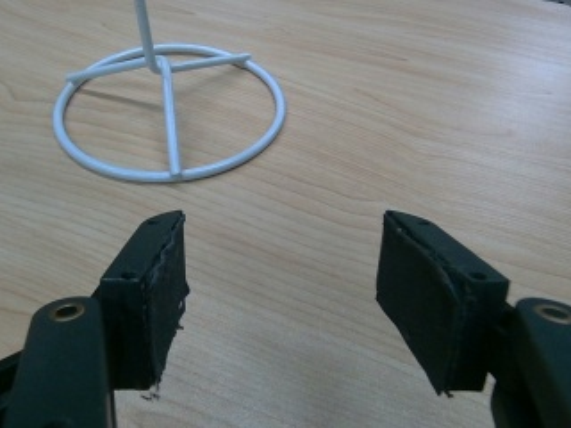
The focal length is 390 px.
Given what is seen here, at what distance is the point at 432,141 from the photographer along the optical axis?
230 mm

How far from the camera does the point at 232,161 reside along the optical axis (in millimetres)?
197

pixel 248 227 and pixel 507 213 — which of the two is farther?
pixel 507 213

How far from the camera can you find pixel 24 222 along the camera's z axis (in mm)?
164

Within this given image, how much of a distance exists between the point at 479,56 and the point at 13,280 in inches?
13.06

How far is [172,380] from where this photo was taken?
0.423ft

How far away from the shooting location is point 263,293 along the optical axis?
6.09 inches

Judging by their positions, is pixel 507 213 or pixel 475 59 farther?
pixel 475 59

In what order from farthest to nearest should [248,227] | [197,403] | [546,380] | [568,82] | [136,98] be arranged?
[568,82], [136,98], [248,227], [197,403], [546,380]

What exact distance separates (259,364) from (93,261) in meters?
0.081

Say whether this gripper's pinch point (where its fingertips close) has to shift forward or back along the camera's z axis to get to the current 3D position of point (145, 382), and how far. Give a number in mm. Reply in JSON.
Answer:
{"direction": "back", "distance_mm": 42}

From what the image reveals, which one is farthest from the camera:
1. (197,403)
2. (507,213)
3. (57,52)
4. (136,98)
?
(57,52)

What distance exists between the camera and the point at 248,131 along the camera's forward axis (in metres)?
0.220

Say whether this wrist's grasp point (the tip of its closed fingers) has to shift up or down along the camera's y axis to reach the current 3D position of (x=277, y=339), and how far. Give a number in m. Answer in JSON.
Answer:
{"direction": "down", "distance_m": 0.040}

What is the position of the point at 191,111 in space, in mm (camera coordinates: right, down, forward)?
(-56, -62, 228)

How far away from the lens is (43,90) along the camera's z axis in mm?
229

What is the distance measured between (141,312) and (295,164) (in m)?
0.148

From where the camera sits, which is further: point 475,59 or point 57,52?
point 475,59

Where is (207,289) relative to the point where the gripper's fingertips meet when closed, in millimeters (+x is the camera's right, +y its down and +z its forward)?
(-29, 24, 40)

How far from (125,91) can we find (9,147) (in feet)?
0.245

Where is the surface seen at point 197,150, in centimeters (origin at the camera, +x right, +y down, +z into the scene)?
(-4.8, -3.4, 20.6)

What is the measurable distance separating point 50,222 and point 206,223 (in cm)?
7.0

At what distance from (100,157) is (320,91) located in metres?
0.141

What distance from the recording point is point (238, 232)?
0.173 m

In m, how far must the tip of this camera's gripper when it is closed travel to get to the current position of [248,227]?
0.064

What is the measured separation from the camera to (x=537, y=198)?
0.206 metres

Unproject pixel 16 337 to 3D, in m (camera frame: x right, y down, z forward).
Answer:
(-0.097, 0.045, 0.131)
